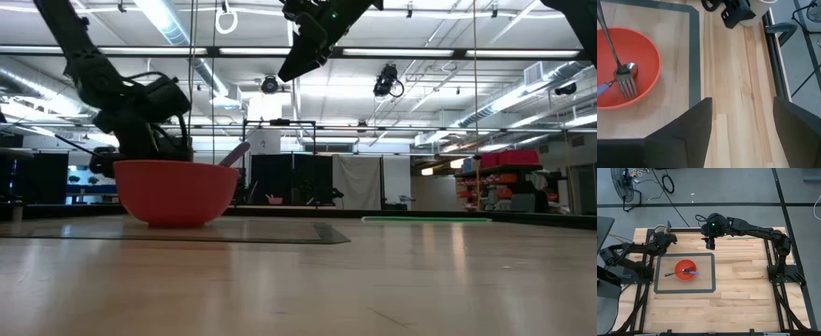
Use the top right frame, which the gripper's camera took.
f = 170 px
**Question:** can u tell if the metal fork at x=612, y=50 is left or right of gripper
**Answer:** left

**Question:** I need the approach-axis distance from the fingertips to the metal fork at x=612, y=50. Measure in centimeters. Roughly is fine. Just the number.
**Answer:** 20

